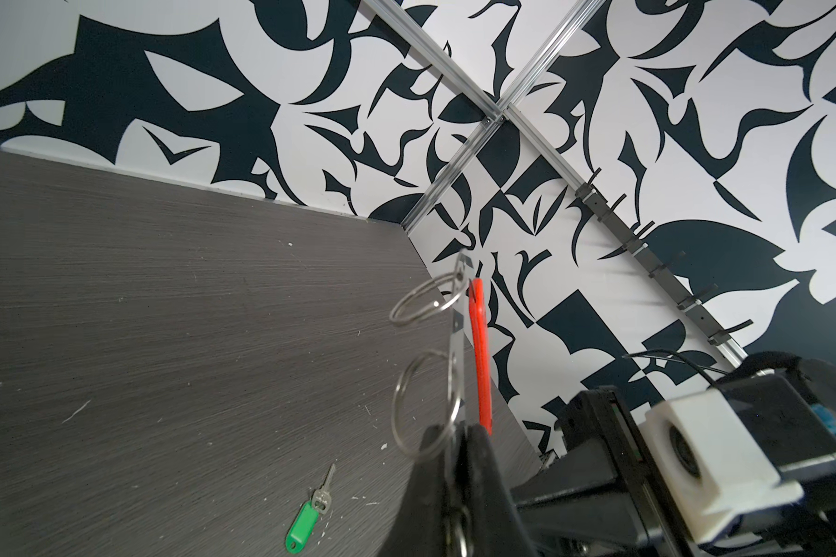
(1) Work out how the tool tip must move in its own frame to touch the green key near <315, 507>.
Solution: left 6.3 inches, down 12.5 inches, forward 6.0 inches
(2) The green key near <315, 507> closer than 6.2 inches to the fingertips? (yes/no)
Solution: no
